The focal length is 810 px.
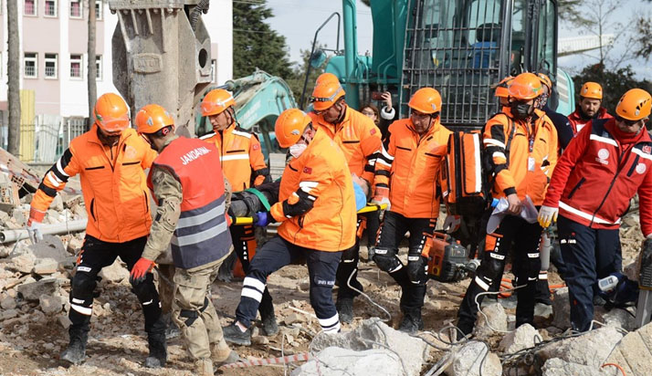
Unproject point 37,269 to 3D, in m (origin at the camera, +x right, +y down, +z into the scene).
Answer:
(-2.70, 0.77, 7.61)

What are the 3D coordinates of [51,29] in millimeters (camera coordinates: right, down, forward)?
(-12283, -7092, 36375)

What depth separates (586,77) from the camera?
24.8 meters

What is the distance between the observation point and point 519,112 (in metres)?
6.25

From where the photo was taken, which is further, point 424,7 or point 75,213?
point 75,213

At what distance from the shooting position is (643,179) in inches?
228

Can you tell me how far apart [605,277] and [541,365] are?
1176 millimetres

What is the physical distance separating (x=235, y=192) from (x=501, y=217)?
2182 millimetres

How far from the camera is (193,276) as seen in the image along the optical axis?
5281 mm

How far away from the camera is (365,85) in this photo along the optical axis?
426 inches

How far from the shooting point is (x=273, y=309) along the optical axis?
21.9 feet

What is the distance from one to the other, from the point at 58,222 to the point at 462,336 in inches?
247

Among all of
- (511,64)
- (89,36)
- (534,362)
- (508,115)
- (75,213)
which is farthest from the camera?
(89,36)

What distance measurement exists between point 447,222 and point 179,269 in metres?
2.63

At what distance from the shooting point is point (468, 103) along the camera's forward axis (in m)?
9.34

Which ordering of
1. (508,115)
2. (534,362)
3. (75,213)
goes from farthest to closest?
(75,213)
(508,115)
(534,362)

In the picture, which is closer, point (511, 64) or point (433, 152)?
point (433, 152)

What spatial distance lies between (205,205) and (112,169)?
0.98 m

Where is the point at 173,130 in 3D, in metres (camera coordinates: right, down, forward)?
(-1.01, -0.38, 5.38)

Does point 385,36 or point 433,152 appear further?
point 385,36

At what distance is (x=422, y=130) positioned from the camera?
6613 millimetres

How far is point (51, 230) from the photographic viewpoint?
966 centimetres

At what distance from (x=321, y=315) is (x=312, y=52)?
621cm
